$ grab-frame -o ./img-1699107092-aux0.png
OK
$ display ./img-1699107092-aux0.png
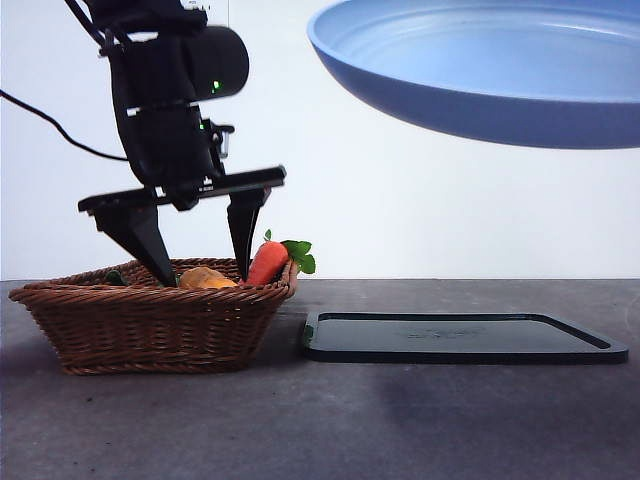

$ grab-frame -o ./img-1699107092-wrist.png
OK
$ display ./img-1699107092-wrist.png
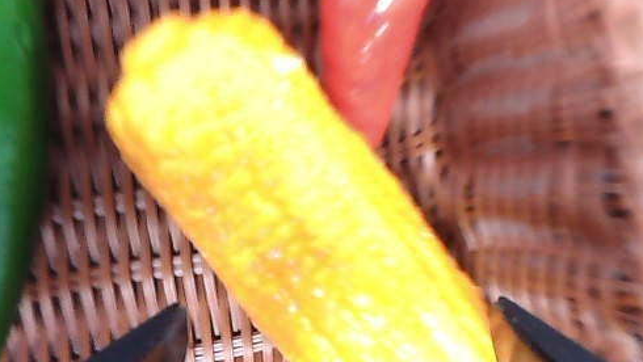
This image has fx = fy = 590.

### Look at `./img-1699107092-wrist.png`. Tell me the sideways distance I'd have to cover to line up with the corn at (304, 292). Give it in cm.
left: 0.9 cm

